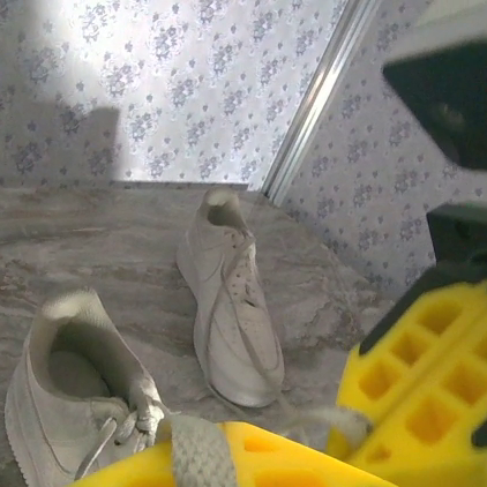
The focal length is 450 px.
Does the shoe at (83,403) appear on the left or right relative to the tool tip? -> Left
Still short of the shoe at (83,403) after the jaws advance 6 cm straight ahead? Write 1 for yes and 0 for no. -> 1
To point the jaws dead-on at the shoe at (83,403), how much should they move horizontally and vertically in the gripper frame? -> Left by 8.2 cm; down by 11.6 cm
